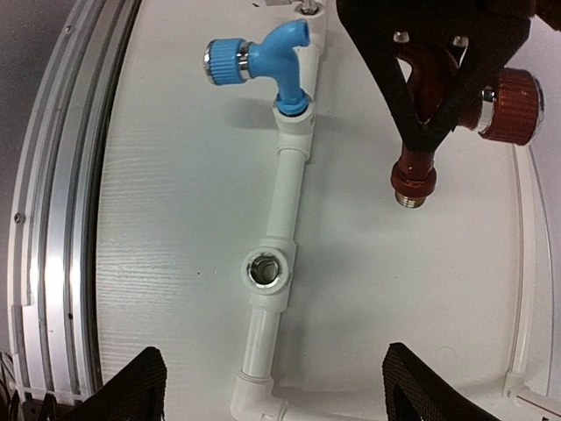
Q: Measure the white plastic pipe @ [285, 175] to the light blue tap @ [280, 61], straight line. In centimetres, please.
A: 11.3
Q: Is it the white plastic pipe @ [285, 175] or the light blue tap @ [280, 61] that's farther from the camera?
A: white plastic pipe
Q: how far away is the round socket @ [265, 270] from the camera in this shot
In centimetres, please.
A: 23.3
Q: please estimate depth for pixel [461, 307]
In centimetres, please.
A: 32.6
Q: Say which is more distant from the camera: pixel [71, 248] or pixel [383, 284].
A: pixel [383, 284]
Q: How much is the distance from the round socket @ [265, 270] to pixel [463, 157] in centimetres?
A: 34.4
Q: Camera-to-pixel [170, 254] range in centimetres?
A: 26.8
